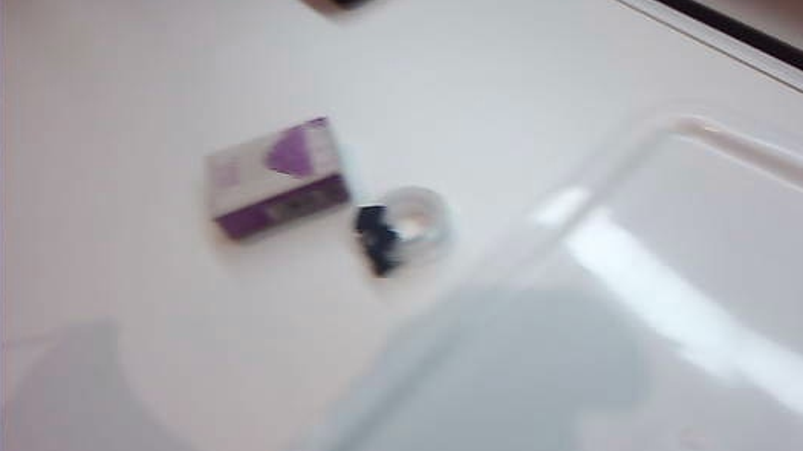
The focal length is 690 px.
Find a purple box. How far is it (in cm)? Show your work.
Pixel: (276, 178)
Endpoints: (210, 201), (339, 158)
Size in the image = sqrt((339 - 210)^2 + (201 - 158)^2) = 136 px
Real size: about 7.5 cm
Depth = focal length * real size / size in the image = 690 * 7.5 / 136 = 38.1 cm
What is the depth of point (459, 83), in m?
0.455
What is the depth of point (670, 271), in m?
0.342
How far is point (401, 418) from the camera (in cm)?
32.0
